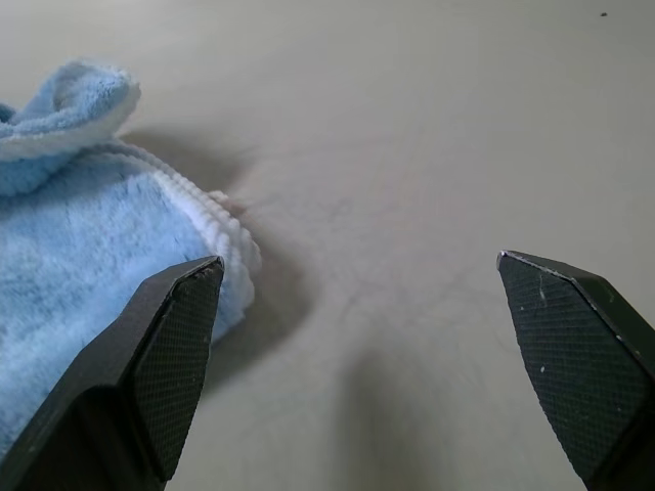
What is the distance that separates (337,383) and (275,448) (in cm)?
2.4

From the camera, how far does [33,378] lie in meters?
0.100

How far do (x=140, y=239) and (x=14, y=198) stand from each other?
60 mm

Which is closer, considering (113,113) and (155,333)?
(155,333)

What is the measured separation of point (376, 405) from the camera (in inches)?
4.37

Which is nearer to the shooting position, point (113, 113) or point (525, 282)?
point (525, 282)

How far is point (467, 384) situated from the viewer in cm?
10.8

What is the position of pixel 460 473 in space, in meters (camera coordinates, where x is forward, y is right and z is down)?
(0.095, 0.033, 0.054)

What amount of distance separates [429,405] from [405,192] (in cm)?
8.5

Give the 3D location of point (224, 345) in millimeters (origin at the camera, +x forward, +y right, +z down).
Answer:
(126, -30, 31)

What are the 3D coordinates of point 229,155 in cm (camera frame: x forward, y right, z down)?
(18.4, -4.2, -4.1)

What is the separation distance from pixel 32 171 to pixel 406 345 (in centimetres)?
13.7

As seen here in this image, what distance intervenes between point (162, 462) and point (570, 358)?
0.233 feet

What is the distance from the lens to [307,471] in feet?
0.331

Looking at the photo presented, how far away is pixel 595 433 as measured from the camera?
6.4 cm

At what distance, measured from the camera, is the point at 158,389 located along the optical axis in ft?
0.205

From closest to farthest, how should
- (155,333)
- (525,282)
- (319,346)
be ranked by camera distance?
(155,333), (525,282), (319,346)

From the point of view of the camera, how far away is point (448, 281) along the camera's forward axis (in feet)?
0.441

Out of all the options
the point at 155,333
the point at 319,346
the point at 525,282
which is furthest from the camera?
the point at 319,346

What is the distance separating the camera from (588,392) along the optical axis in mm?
66

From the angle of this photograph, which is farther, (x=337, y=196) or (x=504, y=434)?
(x=337, y=196)

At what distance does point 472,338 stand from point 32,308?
0.127 meters

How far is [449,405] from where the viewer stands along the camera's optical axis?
106 mm
